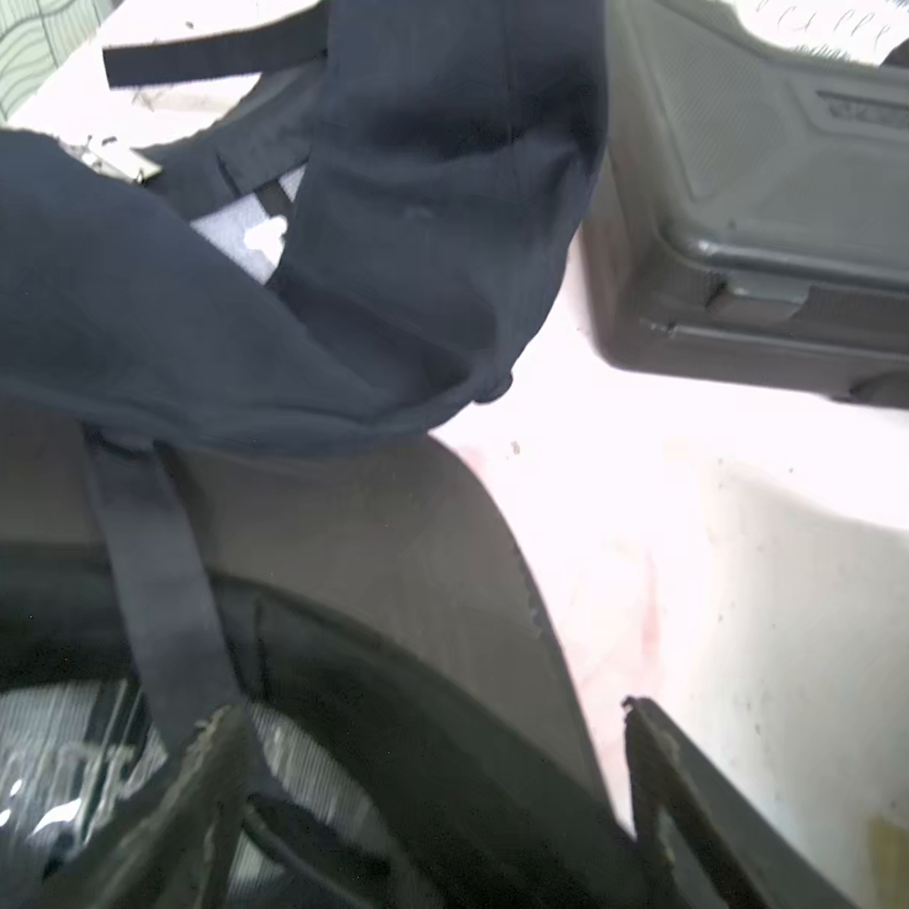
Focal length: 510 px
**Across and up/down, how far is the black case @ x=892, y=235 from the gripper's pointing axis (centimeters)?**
To center the black case @ x=892, y=235 on the tool axis, the gripper moves 14.8 centimeters right and 7.0 centimeters up.

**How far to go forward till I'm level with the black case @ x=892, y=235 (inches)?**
About 4.4 inches, forward only.

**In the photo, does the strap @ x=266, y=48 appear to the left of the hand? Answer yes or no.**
yes

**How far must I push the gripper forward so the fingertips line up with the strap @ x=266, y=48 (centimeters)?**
19.2 centimeters forward.

